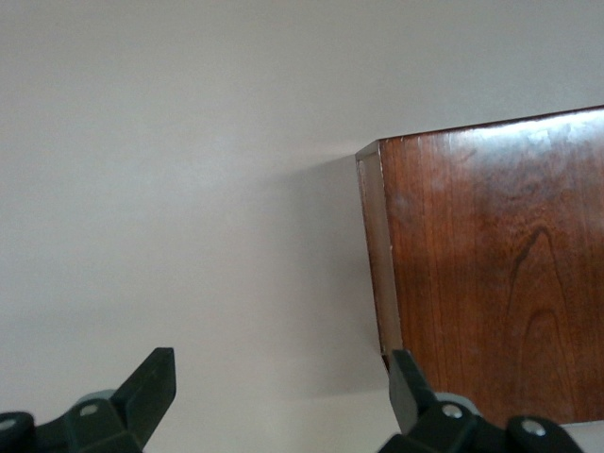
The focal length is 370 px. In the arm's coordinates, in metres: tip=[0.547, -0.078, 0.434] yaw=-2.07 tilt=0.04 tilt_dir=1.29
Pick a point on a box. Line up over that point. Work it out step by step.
Box: pixel (490, 264)
Where the gripper would land: (308, 243)
Offset right in the picture ≈ 0.198 m
Offset up in the picture ≈ 0.001 m
Picture right, in the arm's axes = (cos(yaw), sin(yaw)) = (cos(-2.07), sin(-2.07)) = (-0.479, -0.878)
Picture up, in the arm's axes = (-sin(yaw), cos(yaw)) = (0.878, -0.479)
Move = offset right × picture right + offset up × picture up = 0.198 × (-0.479, -0.878) + 0.001 × (0.878, -0.479) = (-0.094, -0.174) m
Goal = tip + move = (0.547, -0.078) + (-0.094, -0.174) = (0.453, -0.252) m
Length of the move = √((-0.094)² + (-0.174)²) = 0.198 m
Lined up before moving (within 0.02 m)? 0.198 ≥ 0.02, so no
